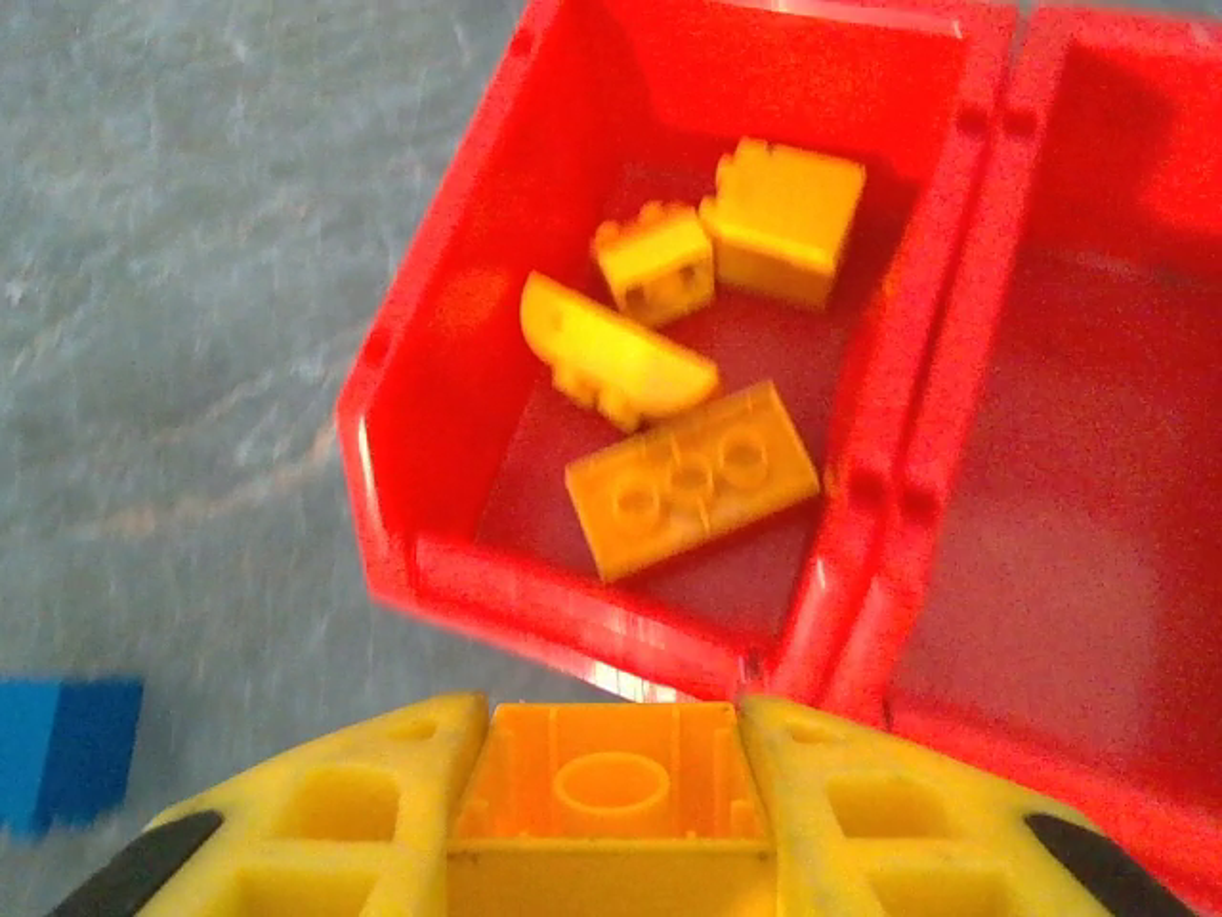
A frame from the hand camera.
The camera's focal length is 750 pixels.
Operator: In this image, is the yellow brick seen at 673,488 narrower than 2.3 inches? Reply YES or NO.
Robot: YES.
